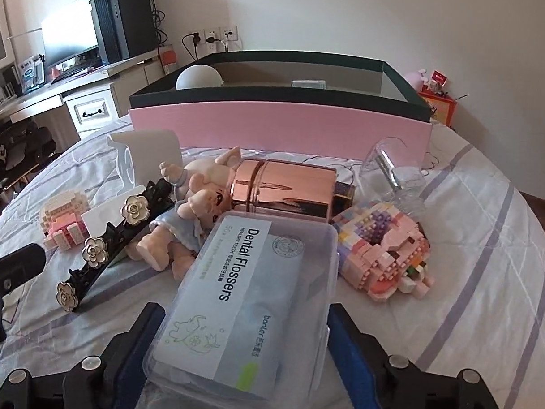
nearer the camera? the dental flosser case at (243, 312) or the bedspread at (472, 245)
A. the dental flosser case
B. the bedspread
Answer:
A
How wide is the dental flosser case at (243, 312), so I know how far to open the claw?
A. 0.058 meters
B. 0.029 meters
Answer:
A
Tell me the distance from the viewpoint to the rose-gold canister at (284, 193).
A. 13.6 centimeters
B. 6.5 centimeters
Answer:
A
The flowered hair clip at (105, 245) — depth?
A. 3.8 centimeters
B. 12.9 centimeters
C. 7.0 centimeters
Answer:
B
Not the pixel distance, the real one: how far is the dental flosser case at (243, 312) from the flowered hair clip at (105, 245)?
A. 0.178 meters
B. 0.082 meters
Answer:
B
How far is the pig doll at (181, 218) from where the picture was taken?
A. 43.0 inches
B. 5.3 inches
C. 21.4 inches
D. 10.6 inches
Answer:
B
